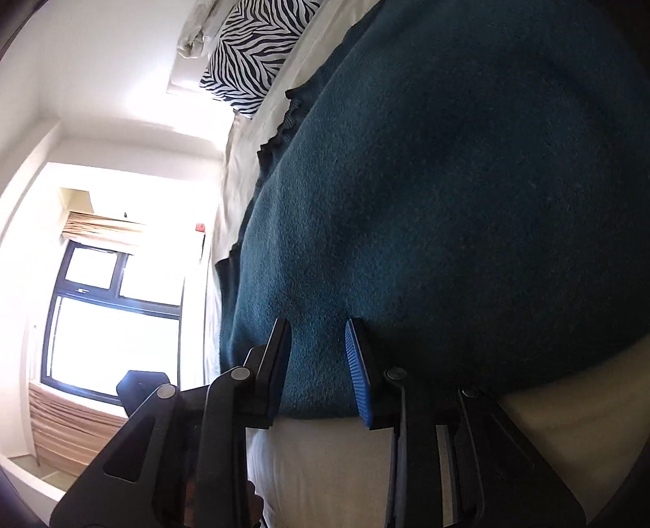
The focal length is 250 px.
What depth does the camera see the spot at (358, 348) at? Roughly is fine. 91 millimeters
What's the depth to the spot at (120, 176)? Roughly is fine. 1548 millimeters
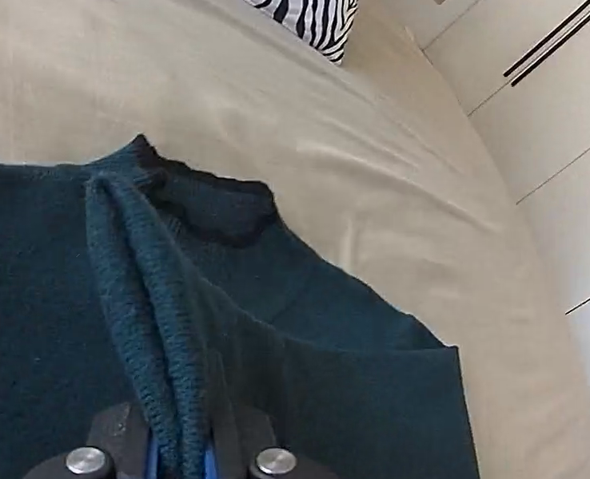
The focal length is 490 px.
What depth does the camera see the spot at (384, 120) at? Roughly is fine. 677 millimeters
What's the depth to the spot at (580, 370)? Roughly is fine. 881 millimeters
